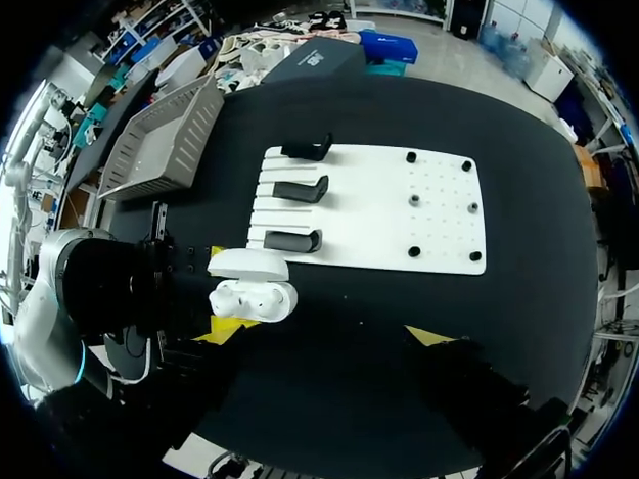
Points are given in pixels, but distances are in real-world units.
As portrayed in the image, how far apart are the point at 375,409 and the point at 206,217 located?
361 mm

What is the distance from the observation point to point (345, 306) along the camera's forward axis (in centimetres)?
23.6

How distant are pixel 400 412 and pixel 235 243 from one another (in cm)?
31.5

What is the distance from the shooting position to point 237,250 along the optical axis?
114mm

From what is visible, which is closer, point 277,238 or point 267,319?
point 267,319

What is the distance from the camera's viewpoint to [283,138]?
302mm

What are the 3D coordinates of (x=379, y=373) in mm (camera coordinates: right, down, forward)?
(71, 157, 211)

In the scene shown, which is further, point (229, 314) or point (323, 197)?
point (323, 197)

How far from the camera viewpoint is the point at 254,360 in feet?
0.795

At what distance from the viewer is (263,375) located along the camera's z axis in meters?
0.236

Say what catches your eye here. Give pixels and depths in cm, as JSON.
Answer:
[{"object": "board", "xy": [403, 218], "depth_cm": 23.5}, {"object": "case", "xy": [254, 300], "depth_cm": 11.2}]

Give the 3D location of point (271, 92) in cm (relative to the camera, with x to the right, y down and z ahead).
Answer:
(-9.3, -28.5, 33.8)

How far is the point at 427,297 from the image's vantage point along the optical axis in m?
0.219

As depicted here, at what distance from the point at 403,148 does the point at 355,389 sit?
0.312 meters

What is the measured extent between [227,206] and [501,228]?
38.8 cm

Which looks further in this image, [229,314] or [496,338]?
[496,338]

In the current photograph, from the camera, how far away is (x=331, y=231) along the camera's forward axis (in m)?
0.248

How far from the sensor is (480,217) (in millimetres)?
215
